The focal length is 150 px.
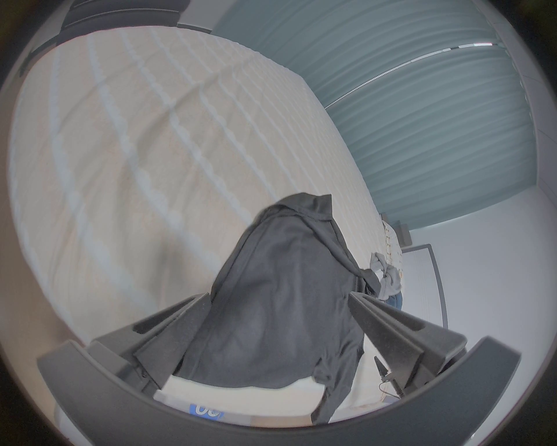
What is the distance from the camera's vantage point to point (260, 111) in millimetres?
298

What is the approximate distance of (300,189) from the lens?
321 millimetres

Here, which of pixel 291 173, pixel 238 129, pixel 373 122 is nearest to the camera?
pixel 238 129

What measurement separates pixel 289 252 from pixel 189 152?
200mm

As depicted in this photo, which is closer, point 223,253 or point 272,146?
point 223,253

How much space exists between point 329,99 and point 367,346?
1693 millimetres

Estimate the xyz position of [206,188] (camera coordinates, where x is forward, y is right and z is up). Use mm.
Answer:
(171, -87, 42)

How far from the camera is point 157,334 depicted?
41mm

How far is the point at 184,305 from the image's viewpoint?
70mm

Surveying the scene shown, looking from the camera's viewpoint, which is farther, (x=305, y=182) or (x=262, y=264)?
(x=305, y=182)

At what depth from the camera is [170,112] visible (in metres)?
0.147

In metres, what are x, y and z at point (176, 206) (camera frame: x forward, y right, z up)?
(0.140, -0.107, 0.017)

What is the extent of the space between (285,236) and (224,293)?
4.90 inches

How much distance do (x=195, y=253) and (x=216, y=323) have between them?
7.4cm

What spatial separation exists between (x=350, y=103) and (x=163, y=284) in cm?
160.5

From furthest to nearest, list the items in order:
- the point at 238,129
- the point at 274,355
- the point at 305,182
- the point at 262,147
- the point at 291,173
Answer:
the point at 305,182 → the point at 291,173 → the point at 262,147 → the point at 238,129 → the point at 274,355

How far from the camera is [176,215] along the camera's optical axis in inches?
5.46

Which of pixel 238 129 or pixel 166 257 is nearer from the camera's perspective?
pixel 166 257

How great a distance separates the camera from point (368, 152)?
4.016 ft

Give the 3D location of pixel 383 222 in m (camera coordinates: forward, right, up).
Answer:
(1.332, 1.068, 0.001)

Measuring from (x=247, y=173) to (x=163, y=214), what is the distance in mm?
137

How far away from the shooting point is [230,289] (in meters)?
0.148

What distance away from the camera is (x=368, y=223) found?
76.4 cm
